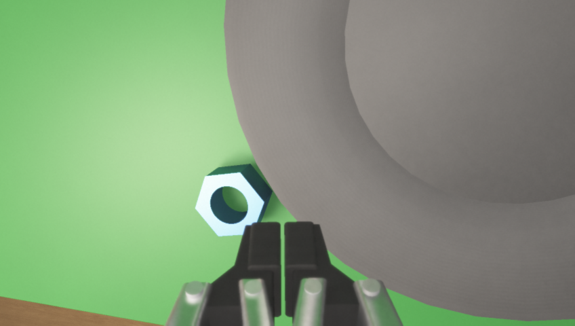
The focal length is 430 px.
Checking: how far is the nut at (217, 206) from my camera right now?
about 223 millimetres
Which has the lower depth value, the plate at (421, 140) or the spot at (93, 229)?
the plate at (421, 140)
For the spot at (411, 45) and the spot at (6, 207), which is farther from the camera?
the spot at (6, 207)
